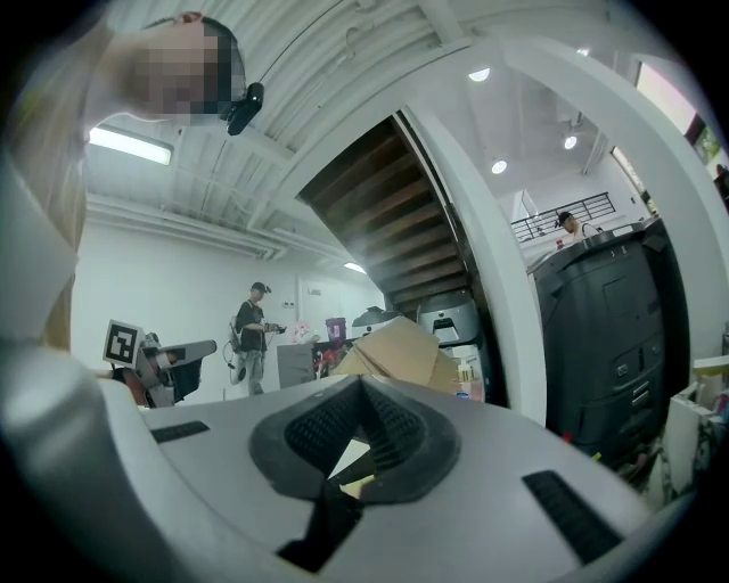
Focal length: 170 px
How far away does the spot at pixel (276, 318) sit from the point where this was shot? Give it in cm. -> 267.6 cm
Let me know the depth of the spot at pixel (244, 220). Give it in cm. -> 219.8 cm
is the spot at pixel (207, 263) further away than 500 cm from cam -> no
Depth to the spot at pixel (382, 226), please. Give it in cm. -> 205.5 cm
